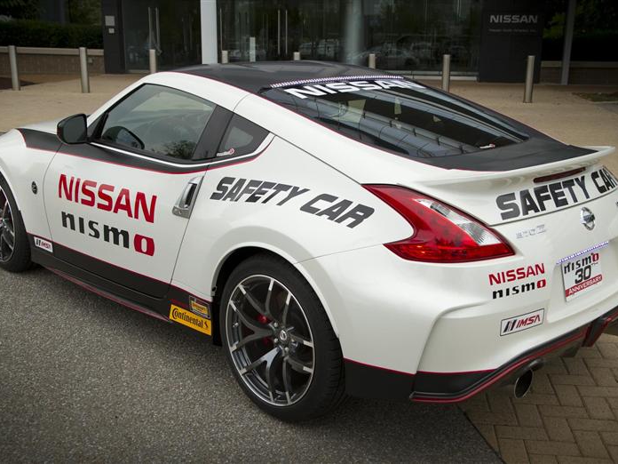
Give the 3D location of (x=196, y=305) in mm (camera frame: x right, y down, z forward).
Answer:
(-539, 352, 3409)

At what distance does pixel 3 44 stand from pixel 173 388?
90.8 ft

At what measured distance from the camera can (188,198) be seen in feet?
11.0

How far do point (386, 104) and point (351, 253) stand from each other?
3.56 ft

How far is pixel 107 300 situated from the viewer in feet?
15.1

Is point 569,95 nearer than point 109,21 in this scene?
Yes

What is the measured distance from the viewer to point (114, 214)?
3745 mm

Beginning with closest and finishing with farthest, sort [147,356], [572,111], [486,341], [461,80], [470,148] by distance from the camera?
[486,341]
[470,148]
[147,356]
[572,111]
[461,80]

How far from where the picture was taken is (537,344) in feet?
9.04

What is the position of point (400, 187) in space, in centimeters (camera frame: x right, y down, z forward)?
(35, -17, 273)

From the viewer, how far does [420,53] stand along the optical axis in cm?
2443

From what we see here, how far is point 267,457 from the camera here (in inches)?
116

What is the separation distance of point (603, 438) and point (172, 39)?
25.4 metres

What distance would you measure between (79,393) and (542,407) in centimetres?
222

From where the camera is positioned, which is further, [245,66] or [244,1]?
[244,1]

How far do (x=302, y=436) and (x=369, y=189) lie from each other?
1.13m

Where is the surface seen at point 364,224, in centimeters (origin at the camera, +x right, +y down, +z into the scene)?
(21, -3, 272)

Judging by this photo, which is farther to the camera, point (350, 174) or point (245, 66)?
point (245, 66)

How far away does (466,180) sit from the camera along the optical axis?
2.68 m

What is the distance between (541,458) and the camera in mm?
2940

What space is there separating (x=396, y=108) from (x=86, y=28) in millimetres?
27292

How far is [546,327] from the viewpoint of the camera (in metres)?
2.80

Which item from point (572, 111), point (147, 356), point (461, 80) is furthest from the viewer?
point (461, 80)
